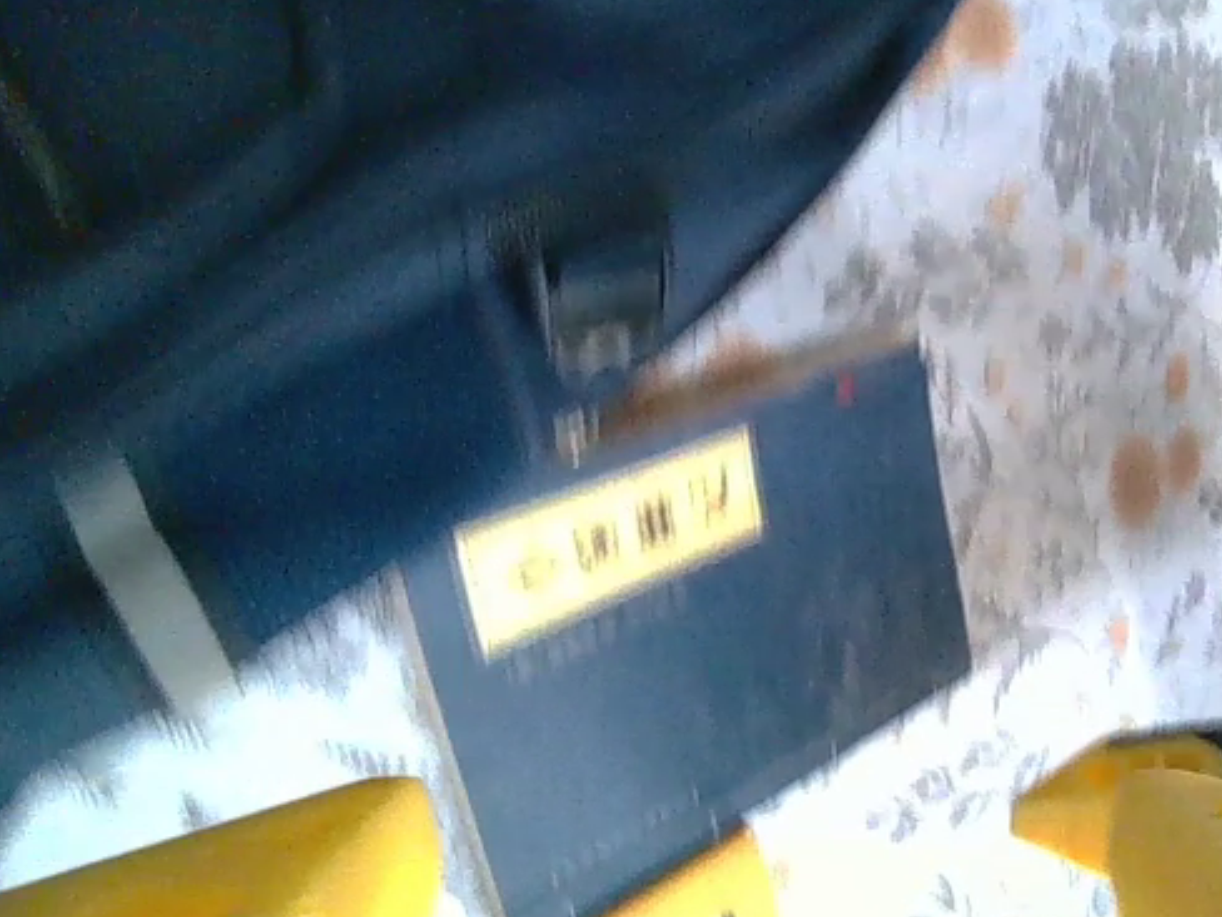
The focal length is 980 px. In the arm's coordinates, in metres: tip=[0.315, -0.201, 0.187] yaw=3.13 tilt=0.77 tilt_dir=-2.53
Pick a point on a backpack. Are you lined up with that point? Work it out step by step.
Backpack: pixel (324, 159)
Going straight down, the gripper lands at: (321, 598)
Gap right in the image ~ -0.022 m
Gap up in the image ~ 0.076 m
Image right, in the arm's axes = (cos(yaw), sin(yaw)) = (cos(3.13), sin(3.13)) = (-1.000, 0.012)
Image up, in the arm's axes = (-sin(yaw), cos(yaw)) = (-0.012, -1.000)
Move = gap right * image right + gap up * image up = -0.022 * (-1.000, 0.012) + 0.076 * (-0.012, -1.000) = (0.021, -0.076) m
Goal = tip + move = (0.315, -0.201) + (0.021, -0.076) = (0.336, -0.277) m
Length of the move = sqrt(0.021**2 + (-0.076)**2) = 0.079 m
Lined up (within 0.02 m)? 0.079 >= 0.02, so no
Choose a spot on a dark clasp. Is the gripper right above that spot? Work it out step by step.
Dark clasp: pixel (604, 309)
Going straight down, the gripper lands at: (321, 598)
Gap right in the image ~ 0.042 m
Gap up in the image ~ 0.063 m
Image right, in the arm's axes = (cos(yaw), sin(yaw)) = (cos(3.13), sin(3.13)) = (-1.000, 0.012)
Image up, in the arm's axes = (-sin(yaw), cos(yaw)) = (-0.012, -1.000)
Move = gap right * image right + gap up * image up = 0.042 * (-1.000, 0.012) + 0.063 * (-0.012, -1.000) = (-0.043, -0.062) m
Goal = tip + move = (0.315, -0.201) + (-0.043, -0.062) = (0.272, -0.263) m
Length of the move = sqrt((-0.043)**2 + (-0.062)**2) = 0.075 m
Lined up (within 0.02 m)? 0.075 >= 0.02, so no
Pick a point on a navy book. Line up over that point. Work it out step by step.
Navy book: pixel (699, 610)
Going straight down, the gripper lands at: (321, 598)
Gap right in the image ~ 0.100 m
Gap up in the image ~ -0.014 m
Image right, in the arm's axes = (cos(yaw), sin(yaw)) = (cos(3.13), sin(3.13)) = (-1.000, 0.012)
Image up, in the arm's axes = (-sin(yaw), cos(yaw)) = (-0.012, -1.000)
Move = gap right * image right + gap up * image up = 0.100 * (-1.000, 0.012) + (-0.014) * (-0.012, -1.000) = (-0.100, 0.015) m
Goal = tip + move = (0.315, -0.201) + (-0.100, 0.015) = (0.215, -0.186) m
Length of the move = sqrt((-0.100)**2 + 0.015**2) = 0.101 m
Already lined up (within 0.02 m)? 0.101 >= 0.02, so no
